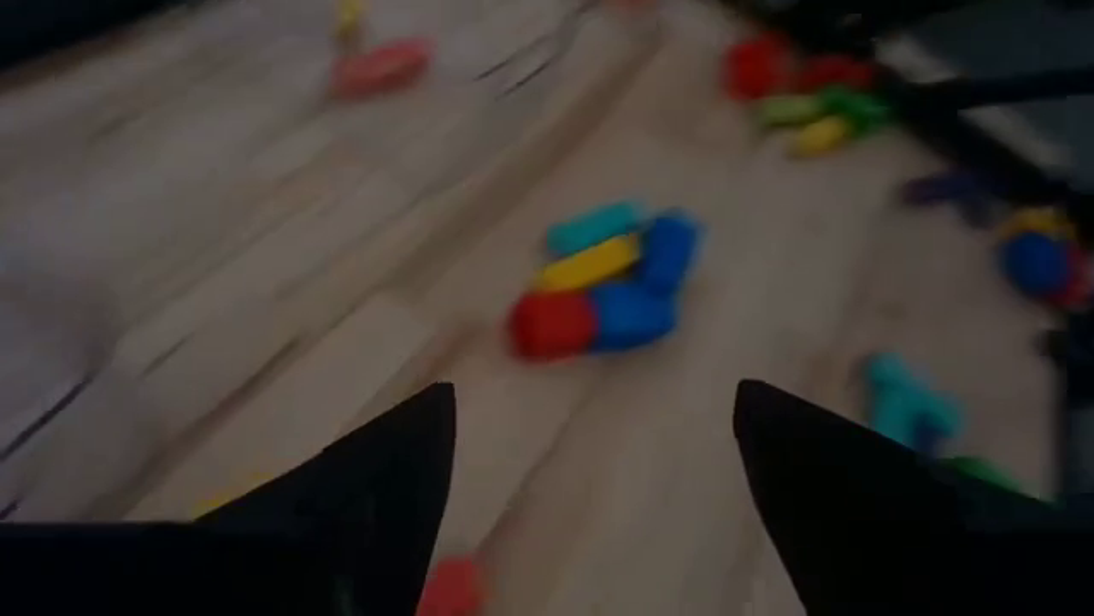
Operator: width of the red block seen at (x=552, y=317)? [inches] Digits only.
Robot: 2
Operator: Distance of the red block seen at (x=552, y=317) from the lens? [inches] Digits only.
Robot: 13
